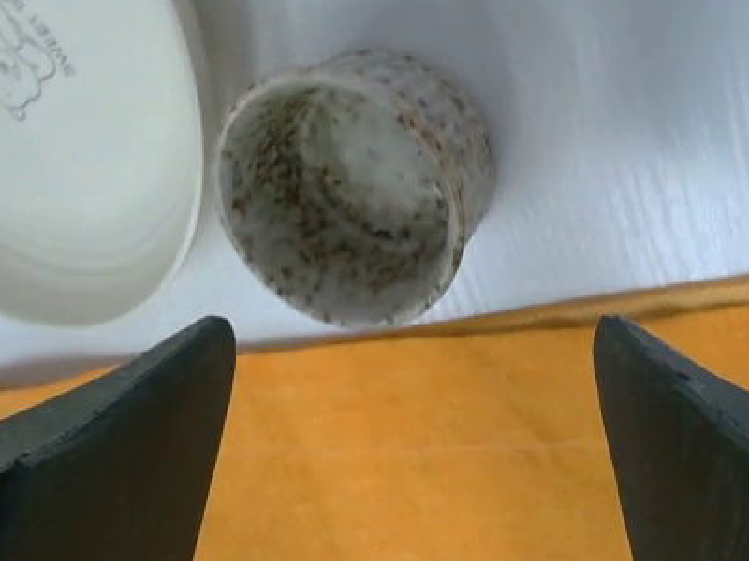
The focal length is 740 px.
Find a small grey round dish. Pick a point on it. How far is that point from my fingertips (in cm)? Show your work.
Where the fingertips would meet: pixel (412, 326), depth ≈ 14.9 cm
Small grey round dish: pixel (352, 159), depth ≈ 21.8 cm
Ahead = object depth − fingertip depth = 21.8 − 14.9 = 6.9 cm
Right of the fingertips ≈ -1.9 cm
Down from the fingertips ≈ -4.0 cm
Straight-line distance = √(ahead² + right² + down²) = √(6.9² + (-1.9)² + (-4.0)²) = 8.2 cm
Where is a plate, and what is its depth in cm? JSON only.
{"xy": [15, 57], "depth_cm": 25.3}
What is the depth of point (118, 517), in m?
0.091
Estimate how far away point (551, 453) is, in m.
0.239
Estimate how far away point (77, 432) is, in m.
0.085
